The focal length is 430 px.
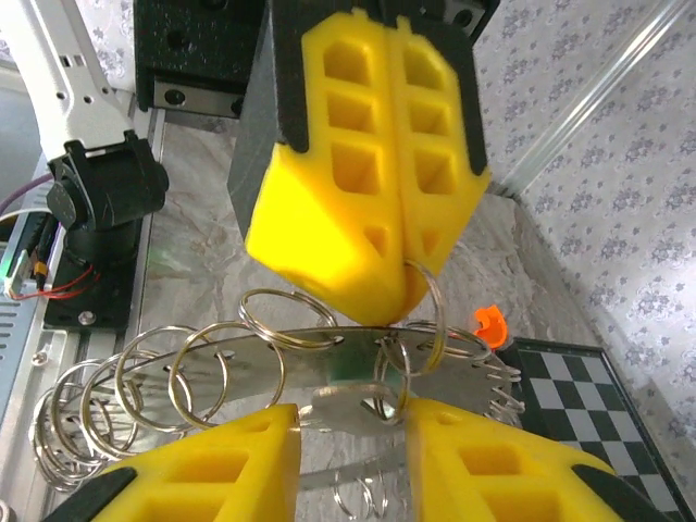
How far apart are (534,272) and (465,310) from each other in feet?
0.734

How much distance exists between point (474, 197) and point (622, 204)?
79.7 centimetres

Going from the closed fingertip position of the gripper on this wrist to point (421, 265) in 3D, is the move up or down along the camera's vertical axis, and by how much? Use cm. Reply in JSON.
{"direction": "up", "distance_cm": 3.5}

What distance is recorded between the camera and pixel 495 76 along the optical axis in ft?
2.436

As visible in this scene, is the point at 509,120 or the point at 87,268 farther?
the point at 509,120

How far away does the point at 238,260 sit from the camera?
527 millimetres

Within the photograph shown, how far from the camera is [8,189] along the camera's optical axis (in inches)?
18.17

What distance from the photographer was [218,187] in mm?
591

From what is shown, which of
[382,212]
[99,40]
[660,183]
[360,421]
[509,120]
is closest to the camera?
[382,212]

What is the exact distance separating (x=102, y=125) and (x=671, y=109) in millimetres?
818

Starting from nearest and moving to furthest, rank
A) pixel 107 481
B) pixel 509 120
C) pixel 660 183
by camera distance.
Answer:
pixel 107 481 → pixel 660 183 → pixel 509 120

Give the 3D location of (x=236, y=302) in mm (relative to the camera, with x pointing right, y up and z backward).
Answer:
(-130, -48, -489)

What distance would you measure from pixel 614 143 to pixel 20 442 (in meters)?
0.936

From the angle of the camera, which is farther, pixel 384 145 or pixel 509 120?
pixel 509 120

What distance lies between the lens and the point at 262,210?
85 mm

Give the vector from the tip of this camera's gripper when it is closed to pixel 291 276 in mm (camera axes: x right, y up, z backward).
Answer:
(-14, 32, -1)

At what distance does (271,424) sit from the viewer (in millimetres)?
80

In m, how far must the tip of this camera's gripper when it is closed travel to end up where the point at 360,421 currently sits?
0.012

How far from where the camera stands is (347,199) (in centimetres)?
8.0

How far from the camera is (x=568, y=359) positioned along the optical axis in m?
0.596

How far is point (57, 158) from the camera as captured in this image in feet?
1.145

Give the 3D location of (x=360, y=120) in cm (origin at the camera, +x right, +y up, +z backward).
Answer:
(0.2, 3.0, -8.9)

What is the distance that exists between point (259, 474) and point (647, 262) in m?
0.811

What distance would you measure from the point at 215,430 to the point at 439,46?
9.8 centimetres

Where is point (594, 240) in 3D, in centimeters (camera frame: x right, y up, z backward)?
(45.6, 3.8, -78.6)

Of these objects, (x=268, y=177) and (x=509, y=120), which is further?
(x=509, y=120)

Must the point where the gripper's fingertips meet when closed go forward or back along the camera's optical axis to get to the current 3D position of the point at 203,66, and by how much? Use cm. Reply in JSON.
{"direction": "forward", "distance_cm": 2.6}
